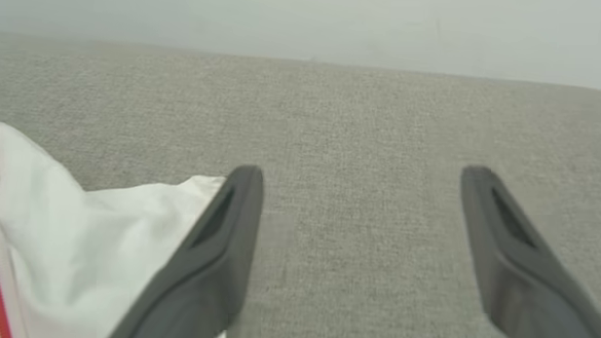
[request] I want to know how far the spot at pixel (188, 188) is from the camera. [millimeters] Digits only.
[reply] 251
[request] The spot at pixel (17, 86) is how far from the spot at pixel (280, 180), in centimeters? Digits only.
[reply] 19.4
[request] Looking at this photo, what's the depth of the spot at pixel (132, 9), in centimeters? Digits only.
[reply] 59.7
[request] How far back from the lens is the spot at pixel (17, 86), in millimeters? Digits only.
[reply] 339
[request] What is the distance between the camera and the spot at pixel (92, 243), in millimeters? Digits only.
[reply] 205
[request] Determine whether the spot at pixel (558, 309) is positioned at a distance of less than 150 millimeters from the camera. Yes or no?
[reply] yes
